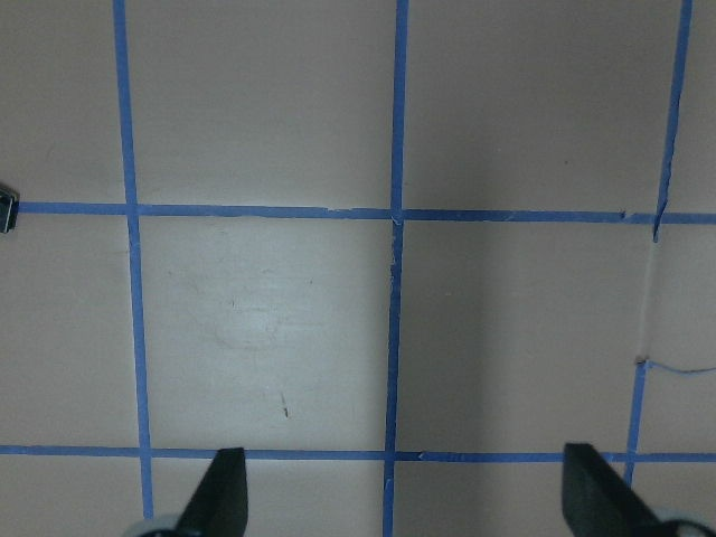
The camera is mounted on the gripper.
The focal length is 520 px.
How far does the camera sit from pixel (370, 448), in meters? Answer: Close to 0.52 meters.
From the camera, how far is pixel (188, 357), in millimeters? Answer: About 498 millimeters.
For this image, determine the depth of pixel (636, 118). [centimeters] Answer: Looks like 46 centimeters.
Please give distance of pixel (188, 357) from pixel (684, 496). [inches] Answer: That's roughly 20 inches.
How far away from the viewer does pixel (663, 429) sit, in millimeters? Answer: Roughly 517 millimeters from the viewpoint.
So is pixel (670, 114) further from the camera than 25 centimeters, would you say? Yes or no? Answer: Yes
